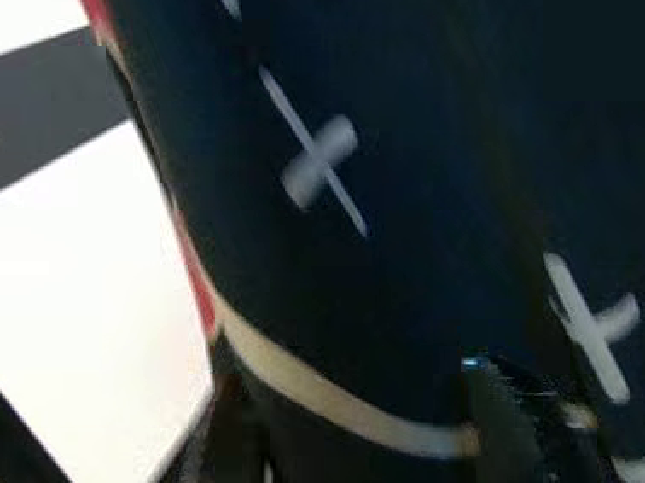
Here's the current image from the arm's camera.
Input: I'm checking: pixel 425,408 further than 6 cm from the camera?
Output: Yes.
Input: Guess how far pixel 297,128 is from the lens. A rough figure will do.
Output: Roughly 8 cm.
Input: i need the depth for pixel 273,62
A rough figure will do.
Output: Roughly 9 cm.
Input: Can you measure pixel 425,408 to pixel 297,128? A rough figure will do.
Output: Roughly 4 cm.
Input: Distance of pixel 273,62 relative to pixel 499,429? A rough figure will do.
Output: Roughly 5 cm.
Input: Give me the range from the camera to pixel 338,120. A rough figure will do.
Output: Roughly 9 cm.
